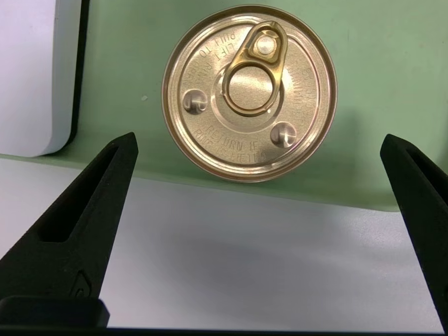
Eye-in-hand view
Q1. How wide is the gold pull-tab lid @ <261, 53> where the fingers would close on it, in inches? Return JSON.
A1. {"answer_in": 0.8}

Q2. How wide is the gold tin lid @ <250, 93> where the fingers would close on it, in inches? Return JSON.
A2. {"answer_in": 2.5}

Q3. how long the gold pull-tab lid @ <261, 53> in real life
Give it in inches. Return JSON.
A3. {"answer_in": 1.3}

